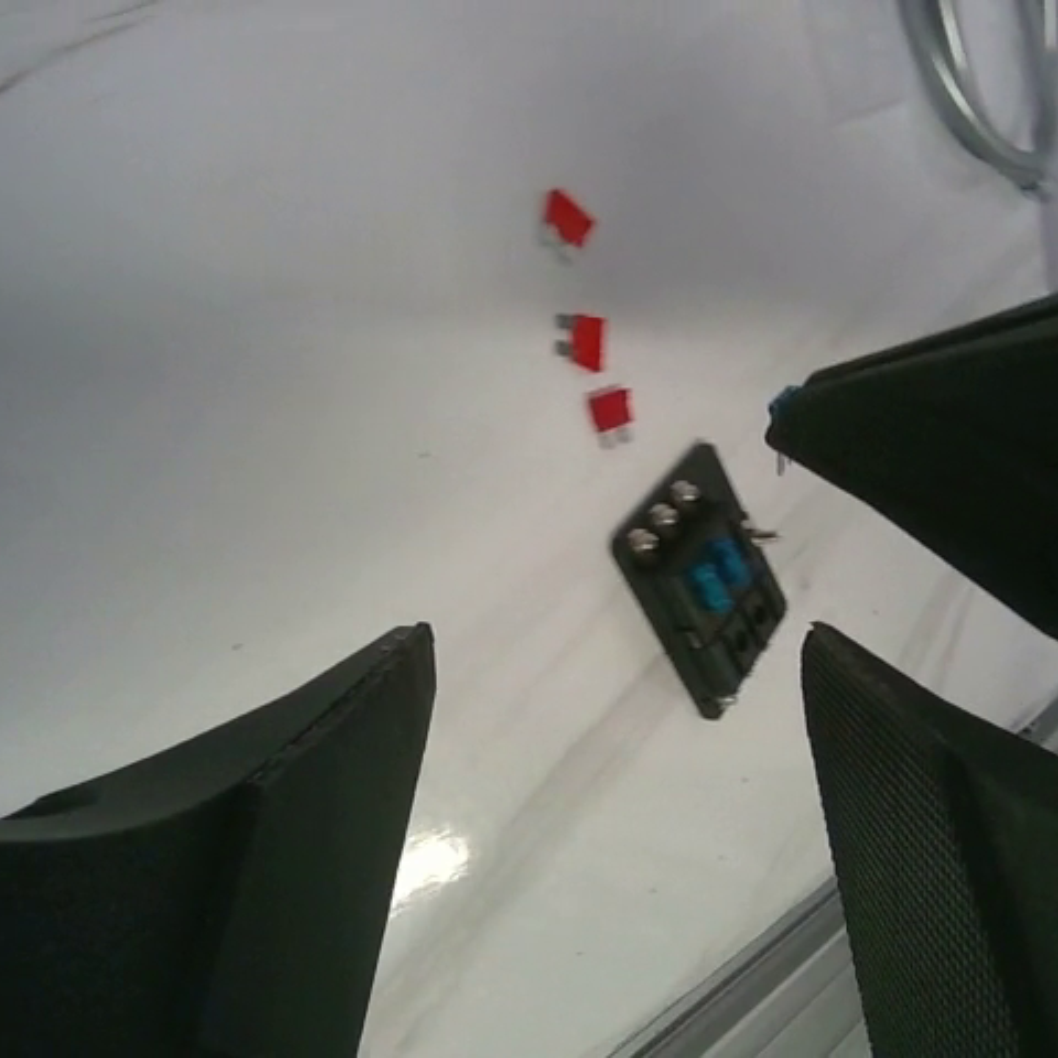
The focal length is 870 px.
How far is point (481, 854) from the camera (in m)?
0.254
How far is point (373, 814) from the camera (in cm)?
12.1
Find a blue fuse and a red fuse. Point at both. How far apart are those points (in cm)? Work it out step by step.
Blue fuse: pixel (708, 585), depth ~ 29.8 cm
Red fuse: pixel (609, 406), depth ~ 30.2 cm
Gap across the image ~ 7.1 cm
Depth gap = 30.2 - 29.8 = 0.4 cm
Distance = sqrt(gap across the image**2 + depth gap**2) = sqrt(7.1**2 + 0.4**2) = 7.1 cm
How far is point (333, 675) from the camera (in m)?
0.120
